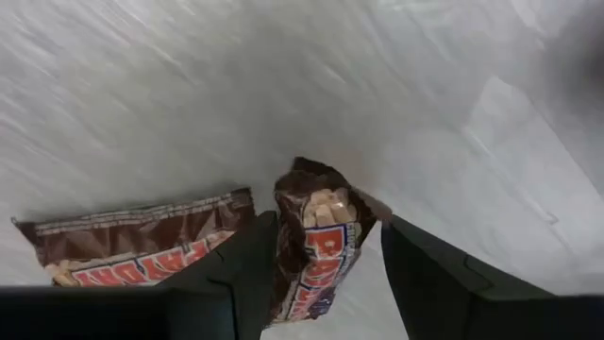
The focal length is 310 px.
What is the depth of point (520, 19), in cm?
8.4
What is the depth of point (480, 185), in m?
0.116
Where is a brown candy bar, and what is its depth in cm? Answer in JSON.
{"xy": [315, 242], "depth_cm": 9.6}
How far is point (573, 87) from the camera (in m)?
0.095
